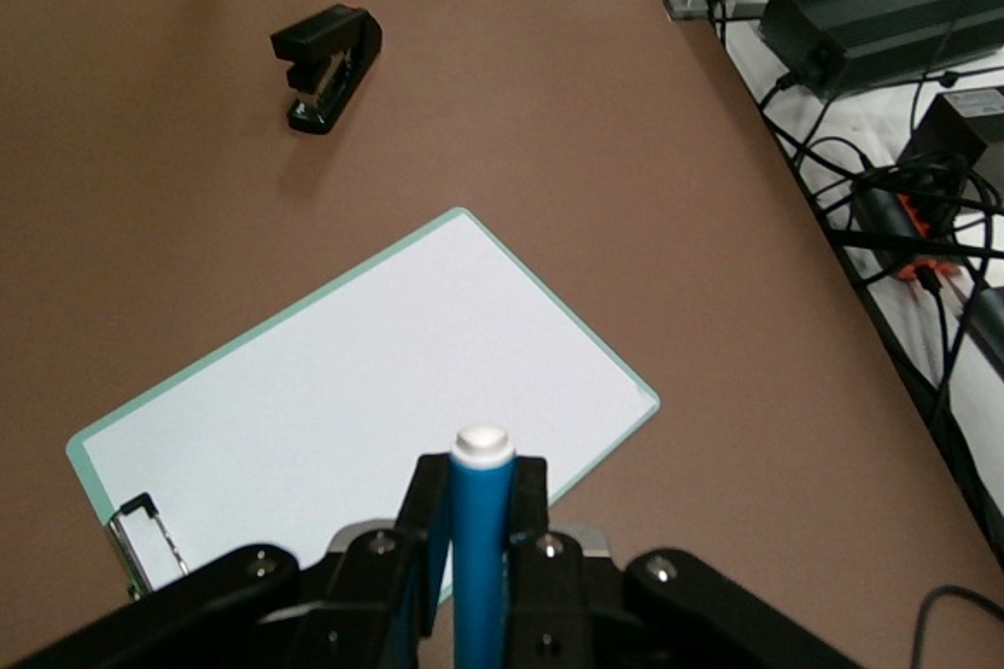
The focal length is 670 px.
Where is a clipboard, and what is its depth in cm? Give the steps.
Position in the image: (289, 436)
Endpoints: (131, 576), (572, 313)
Apparent span = sqrt((572 - 131)^2 + (576 - 313)^2) = 513 px
Physical span ≈ 30.7 cm
Distance = focal length * physical span / apparent span = 670 * 30.7 / 513 = 40.1 cm
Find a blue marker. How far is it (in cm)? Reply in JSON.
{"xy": [481, 460], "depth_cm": 15.2}
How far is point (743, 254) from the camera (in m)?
0.528
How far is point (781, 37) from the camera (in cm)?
67.9
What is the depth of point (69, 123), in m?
0.570
